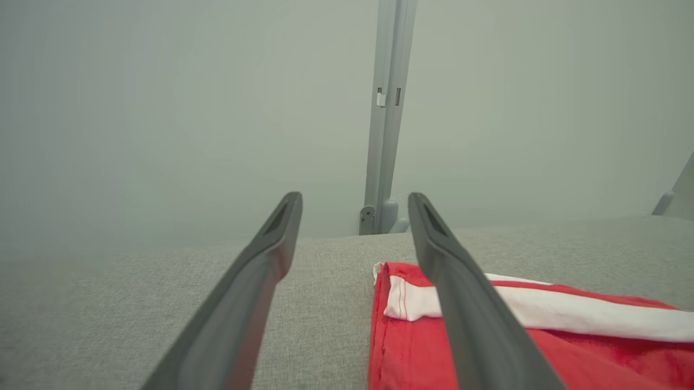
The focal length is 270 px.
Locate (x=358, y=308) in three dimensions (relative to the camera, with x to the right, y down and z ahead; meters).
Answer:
(0.009, 0.099, 0.213)

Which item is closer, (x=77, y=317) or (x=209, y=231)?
(x=77, y=317)

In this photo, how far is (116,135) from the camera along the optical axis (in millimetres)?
460

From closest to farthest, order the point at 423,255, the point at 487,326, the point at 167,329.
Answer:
the point at 487,326 < the point at 423,255 < the point at 167,329

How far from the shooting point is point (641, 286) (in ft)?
0.800

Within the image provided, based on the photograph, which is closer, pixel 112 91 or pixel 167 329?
pixel 167 329

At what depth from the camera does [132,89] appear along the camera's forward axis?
434 millimetres

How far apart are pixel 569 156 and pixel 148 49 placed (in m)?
0.939

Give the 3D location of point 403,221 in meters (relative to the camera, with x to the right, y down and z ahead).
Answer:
(0.138, 0.088, 0.649)

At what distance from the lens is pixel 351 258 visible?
27.8 centimetres

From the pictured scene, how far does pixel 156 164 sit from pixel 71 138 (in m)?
0.143

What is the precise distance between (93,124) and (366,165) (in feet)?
1.663

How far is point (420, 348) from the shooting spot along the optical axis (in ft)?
0.550

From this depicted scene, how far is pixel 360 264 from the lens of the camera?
0.875 feet

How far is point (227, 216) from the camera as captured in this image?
22.38 inches

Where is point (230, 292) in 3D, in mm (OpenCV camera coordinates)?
(-28, 25, 62)

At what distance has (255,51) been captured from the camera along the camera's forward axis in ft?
1.458

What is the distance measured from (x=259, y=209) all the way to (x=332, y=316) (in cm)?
41.4

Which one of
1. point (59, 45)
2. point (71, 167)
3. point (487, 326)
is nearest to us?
point (487, 326)

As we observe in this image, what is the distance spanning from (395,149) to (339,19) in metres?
0.273

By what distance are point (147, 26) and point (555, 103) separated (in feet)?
2.688

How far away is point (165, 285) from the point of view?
0.230 m
